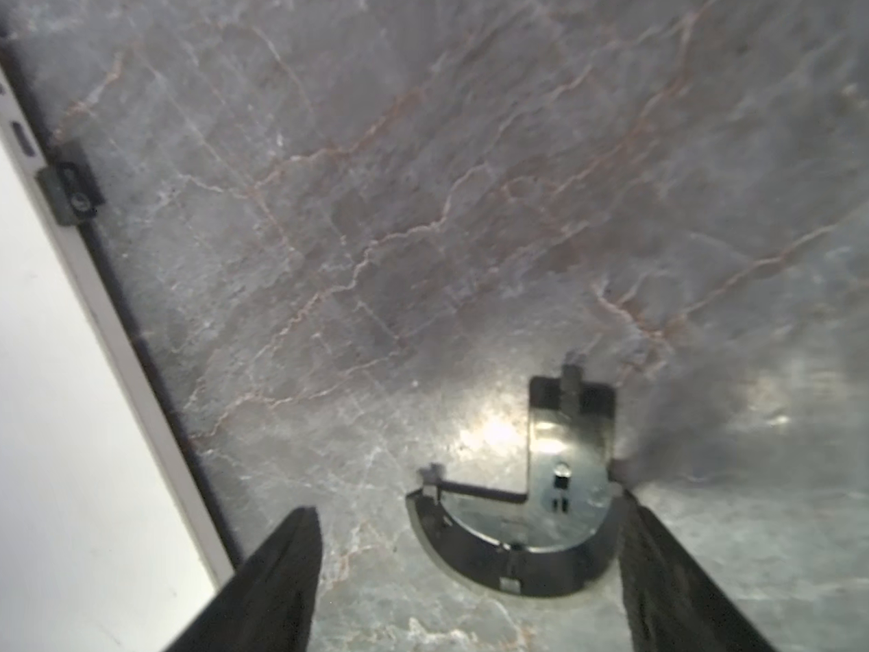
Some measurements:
Best lateral move for the gripper to line up with the receiver: left.
On the horizontal axis of the image, the gripper is positioned relative to the cover at column 517, row 558 on the left.
